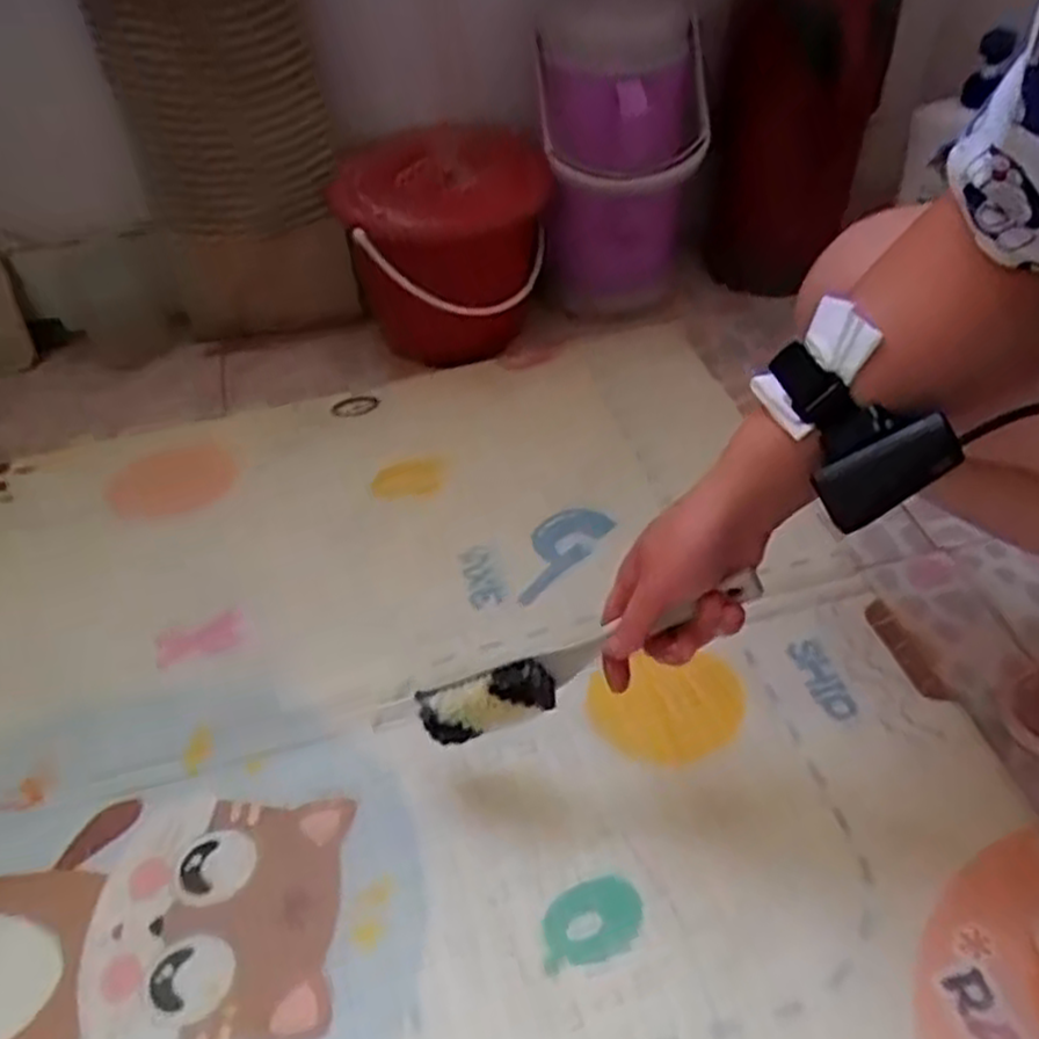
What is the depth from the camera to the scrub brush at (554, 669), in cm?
55.0
